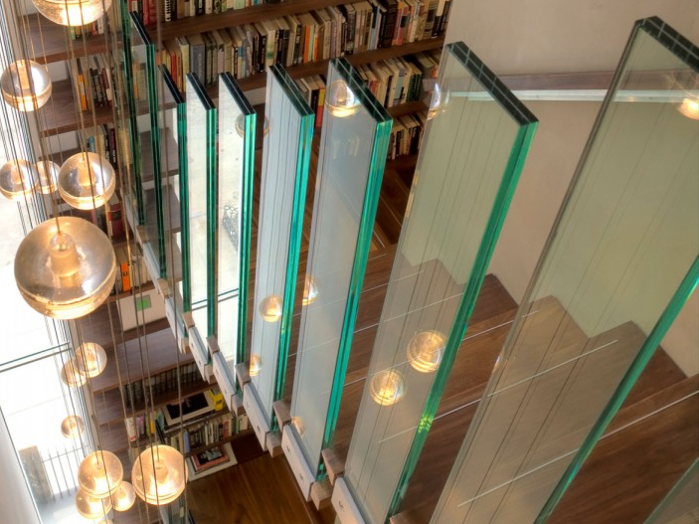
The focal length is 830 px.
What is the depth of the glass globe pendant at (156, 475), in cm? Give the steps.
Opposite edges: (159, 444), (159, 507)
Real span ≈ 19.0 cm
Apparent span = 507 − 444 = 63 px
Distance = focal length × real span / apparent span = 830 × 19.0 / 63 = 250.3 cm
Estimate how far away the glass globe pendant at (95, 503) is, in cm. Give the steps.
Opposite edges: (75, 497), (110, 509)
Real span ≈ 13.1 cm
Apparent span = √((110 − 75)² + (509 − 497)²) = 37 px
Distance = focal length × real span / apparent span = 830 × 13.1 / 37 = 293.9 cm
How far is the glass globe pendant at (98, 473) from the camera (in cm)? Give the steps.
Opposite edges: (103, 450), (103, 497)
Real span ≈ 16.4 cm
Apparent span = 497 − 450 = 47 px
Distance = focal length × real span / apparent span = 830 × 16.4 / 47 = 289.6 cm
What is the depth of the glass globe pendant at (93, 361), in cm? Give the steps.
Opposite edges: (90, 342), (90, 379)
Real span ≈ 15.5 cm
Apparent span = 379 − 342 = 37 px
Distance = focal length × real span / apparent span = 830 × 15.5 / 37 = 347.7 cm
